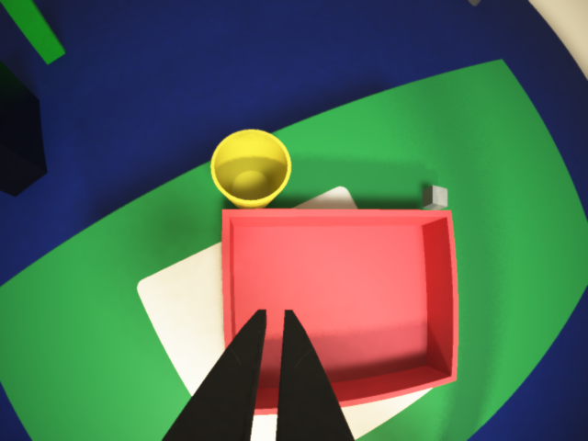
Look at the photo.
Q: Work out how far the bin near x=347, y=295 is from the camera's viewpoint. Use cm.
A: 33.1 cm
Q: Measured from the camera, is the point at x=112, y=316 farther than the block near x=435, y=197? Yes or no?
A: No
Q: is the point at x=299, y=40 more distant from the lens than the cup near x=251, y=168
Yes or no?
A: Yes
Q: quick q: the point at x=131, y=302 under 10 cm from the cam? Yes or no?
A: No
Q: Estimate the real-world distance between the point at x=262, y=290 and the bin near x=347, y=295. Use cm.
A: 10.0 cm
